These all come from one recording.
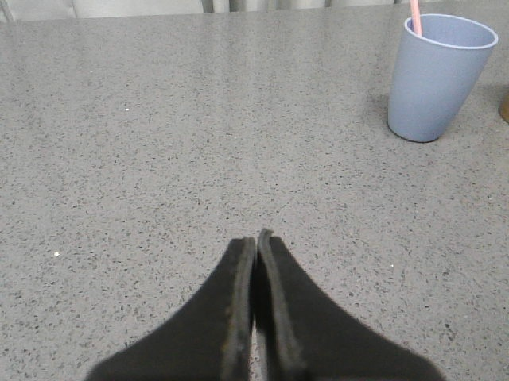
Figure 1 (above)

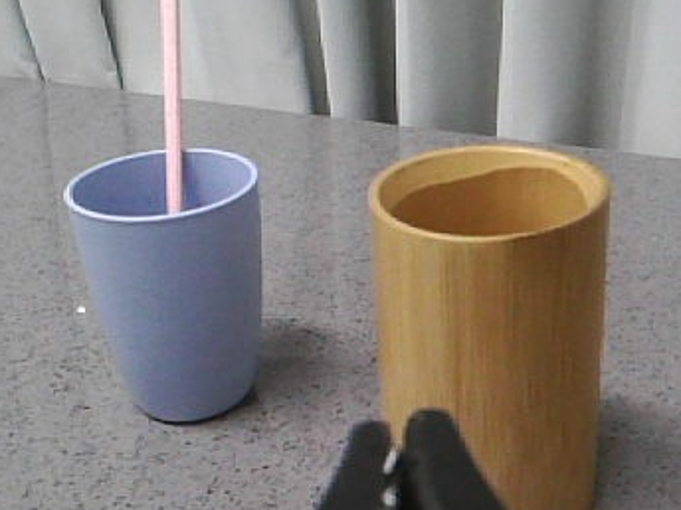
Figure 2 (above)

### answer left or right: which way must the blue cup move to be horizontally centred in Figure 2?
right

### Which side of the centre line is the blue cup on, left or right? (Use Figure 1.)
right

